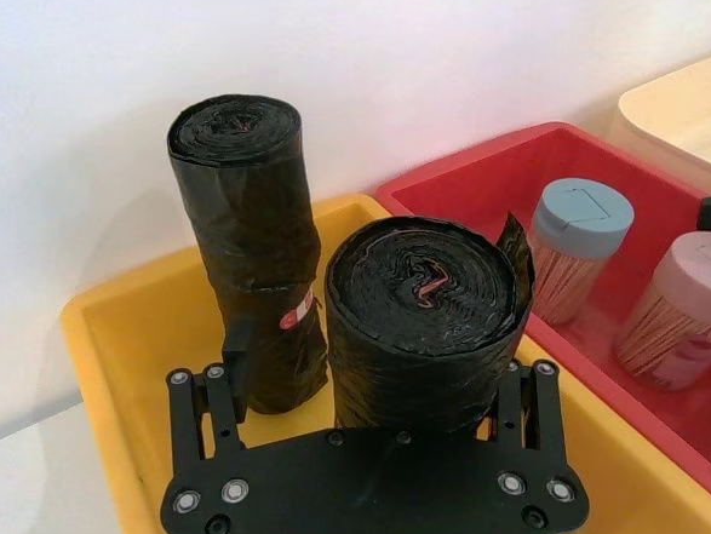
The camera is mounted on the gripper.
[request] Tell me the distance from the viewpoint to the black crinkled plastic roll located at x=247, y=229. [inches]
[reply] 6.2 inches, roughly.
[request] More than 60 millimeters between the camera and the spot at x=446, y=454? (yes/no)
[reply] Yes.
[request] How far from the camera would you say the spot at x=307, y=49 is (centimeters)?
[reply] Depth: 23.4 centimeters.
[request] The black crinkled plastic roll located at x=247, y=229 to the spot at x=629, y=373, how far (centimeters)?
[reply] Approximately 24.1 centimeters.
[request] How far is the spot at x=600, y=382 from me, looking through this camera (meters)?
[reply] Estimated at 0.188 meters.
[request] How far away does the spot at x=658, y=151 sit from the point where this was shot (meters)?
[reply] Roughly 0.329 meters.
